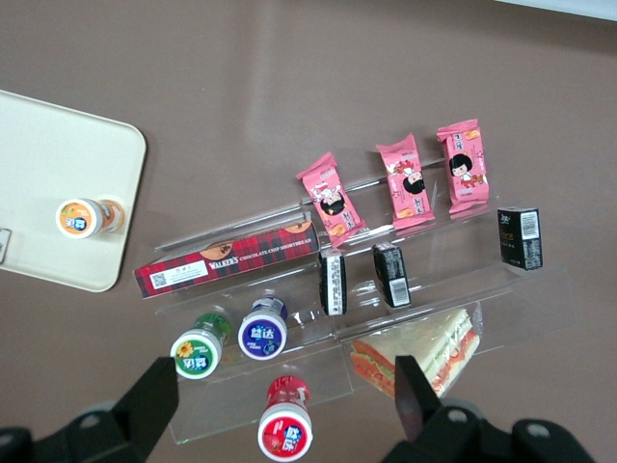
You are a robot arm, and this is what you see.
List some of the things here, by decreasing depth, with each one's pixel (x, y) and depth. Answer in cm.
1. clear plastic tray: [451, 262], 59.2 cm
2. white tray: [50, 153], 56.2 cm
3. pink snack packet: [341, 221], 51.7 cm
4. pink snack packet: [405, 179], 51.2 cm
5. pink snack packet: [462, 144], 50.8 cm
6. red plaid cookie box: [196, 266], 47.2 cm
7. small black box: [333, 290], 44.9 cm
8. small black box: [520, 233], 44.7 cm
9. small black box: [388, 261], 44.5 cm
10. wrapped sandwich: [442, 342], 39.1 cm

